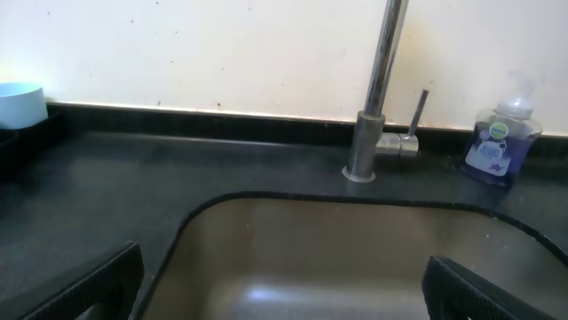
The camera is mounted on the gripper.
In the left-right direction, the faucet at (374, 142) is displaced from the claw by 11cm to the right.
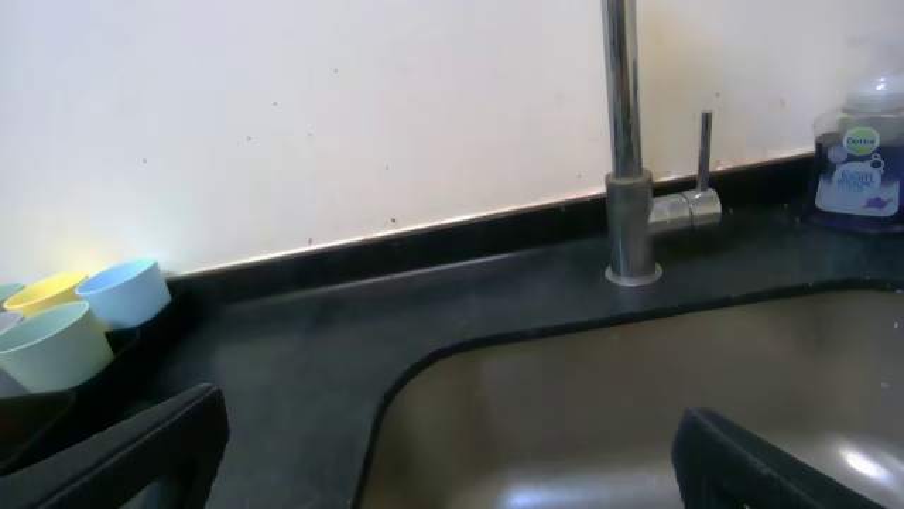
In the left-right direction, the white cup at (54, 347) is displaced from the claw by 34cm to the left.
